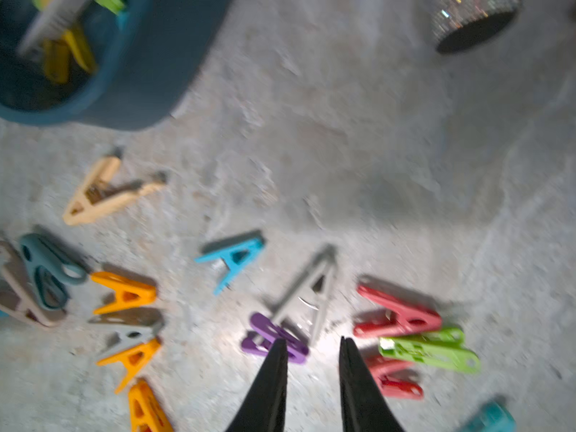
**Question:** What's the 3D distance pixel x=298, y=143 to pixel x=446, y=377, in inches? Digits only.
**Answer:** 7

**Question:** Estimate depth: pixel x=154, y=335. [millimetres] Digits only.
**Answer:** 192

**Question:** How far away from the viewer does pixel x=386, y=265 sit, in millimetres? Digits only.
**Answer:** 164

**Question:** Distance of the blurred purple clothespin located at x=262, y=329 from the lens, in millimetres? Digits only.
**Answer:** 165

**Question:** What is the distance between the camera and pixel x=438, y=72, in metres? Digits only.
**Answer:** 0.15

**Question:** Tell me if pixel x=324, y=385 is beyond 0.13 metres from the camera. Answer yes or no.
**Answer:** Yes.

